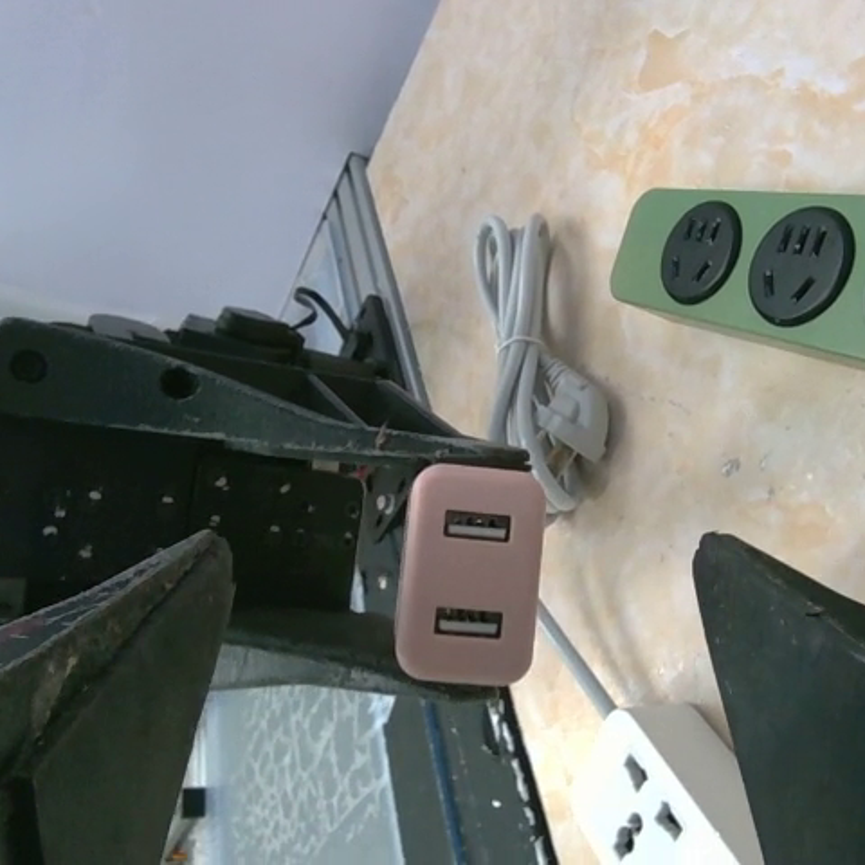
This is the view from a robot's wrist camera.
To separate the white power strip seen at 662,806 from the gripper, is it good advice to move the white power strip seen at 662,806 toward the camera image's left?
no

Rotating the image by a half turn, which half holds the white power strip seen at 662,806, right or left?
left

